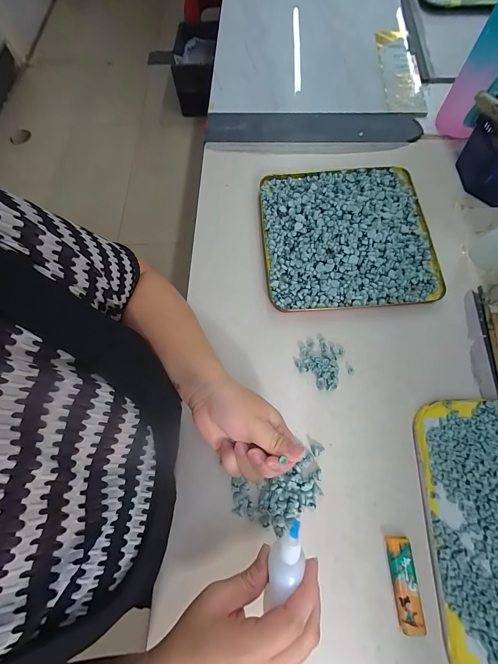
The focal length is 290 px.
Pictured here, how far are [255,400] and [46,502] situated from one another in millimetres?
180

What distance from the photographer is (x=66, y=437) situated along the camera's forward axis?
0.725 ft

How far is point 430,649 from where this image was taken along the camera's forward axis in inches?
11.09

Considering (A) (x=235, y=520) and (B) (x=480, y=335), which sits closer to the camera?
(A) (x=235, y=520)

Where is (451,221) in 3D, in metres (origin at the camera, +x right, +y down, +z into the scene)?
(0.319, -0.174, 0.463)

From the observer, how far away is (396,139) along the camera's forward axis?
51.7 centimetres

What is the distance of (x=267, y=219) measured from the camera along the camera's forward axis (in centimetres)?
45.1

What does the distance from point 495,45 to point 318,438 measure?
60.4 centimetres

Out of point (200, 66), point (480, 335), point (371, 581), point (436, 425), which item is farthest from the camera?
point (200, 66)

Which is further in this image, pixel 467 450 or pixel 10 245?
pixel 467 450

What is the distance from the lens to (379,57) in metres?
0.657

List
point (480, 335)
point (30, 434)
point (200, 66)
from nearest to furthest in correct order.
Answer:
1. point (30, 434)
2. point (480, 335)
3. point (200, 66)

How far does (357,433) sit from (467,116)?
532 mm

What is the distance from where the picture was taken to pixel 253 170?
0.493m

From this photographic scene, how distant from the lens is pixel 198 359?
31.8 cm

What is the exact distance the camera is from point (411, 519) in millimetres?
317

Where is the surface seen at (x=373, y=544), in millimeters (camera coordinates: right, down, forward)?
(132, 226, 313)

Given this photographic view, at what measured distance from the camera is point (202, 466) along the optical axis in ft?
1.129

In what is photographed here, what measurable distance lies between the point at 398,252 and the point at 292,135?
303mm

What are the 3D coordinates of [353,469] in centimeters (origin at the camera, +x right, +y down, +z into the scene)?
(12.1, 15.9, 34.0)

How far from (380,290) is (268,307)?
6.03 inches

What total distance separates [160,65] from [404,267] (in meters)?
2.711

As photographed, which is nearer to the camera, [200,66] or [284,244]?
[284,244]
